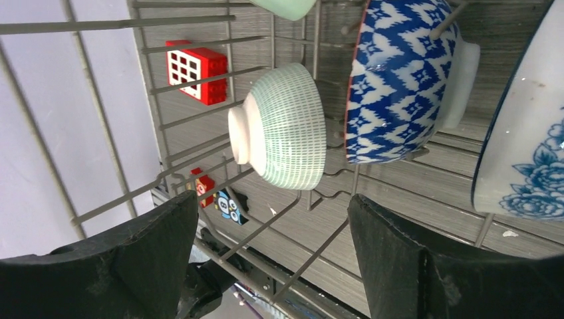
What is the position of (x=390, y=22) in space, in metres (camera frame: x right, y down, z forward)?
(0.052, -0.066, 0.134)

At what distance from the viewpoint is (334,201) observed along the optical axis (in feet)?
1.14

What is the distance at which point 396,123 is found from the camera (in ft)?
0.48

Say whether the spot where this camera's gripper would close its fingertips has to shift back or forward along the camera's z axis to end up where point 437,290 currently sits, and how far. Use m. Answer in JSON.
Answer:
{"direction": "back", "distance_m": 0.082}

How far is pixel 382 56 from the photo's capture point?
0.13 meters

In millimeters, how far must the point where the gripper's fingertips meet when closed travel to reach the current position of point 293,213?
262

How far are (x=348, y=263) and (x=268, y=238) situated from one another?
14.3 cm

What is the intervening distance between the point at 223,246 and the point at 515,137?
51.9cm

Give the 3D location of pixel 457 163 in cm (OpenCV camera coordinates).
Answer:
(15.2, 0.0, 24.2)

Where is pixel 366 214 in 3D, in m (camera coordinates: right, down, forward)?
(0.036, 0.021, 0.118)

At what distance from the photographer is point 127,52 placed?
0.59m

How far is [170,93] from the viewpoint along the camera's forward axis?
50.3cm

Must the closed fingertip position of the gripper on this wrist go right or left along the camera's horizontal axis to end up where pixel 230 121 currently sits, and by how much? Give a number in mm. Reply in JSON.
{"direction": "left", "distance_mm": 36}

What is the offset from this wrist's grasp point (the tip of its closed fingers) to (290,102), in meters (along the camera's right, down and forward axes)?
(0.012, -0.062, 0.058)

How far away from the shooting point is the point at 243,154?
0.753 ft

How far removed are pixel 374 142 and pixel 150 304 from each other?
127 mm

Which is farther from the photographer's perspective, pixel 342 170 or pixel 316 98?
pixel 342 170

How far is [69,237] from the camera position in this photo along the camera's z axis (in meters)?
0.60

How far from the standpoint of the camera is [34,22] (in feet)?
1.55

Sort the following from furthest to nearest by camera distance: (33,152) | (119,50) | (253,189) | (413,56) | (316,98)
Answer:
(119,50) > (33,152) > (253,189) > (316,98) > (413,56)

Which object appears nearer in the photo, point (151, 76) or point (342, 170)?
point (151, 76)

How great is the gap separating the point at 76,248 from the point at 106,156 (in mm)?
630

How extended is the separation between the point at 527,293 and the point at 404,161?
23.8 cm

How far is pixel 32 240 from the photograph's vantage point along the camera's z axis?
0.55 m

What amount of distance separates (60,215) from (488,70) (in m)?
0.72

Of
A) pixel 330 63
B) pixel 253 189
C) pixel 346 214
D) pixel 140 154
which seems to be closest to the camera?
pixel 330 63

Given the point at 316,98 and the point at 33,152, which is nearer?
the point at 316,98
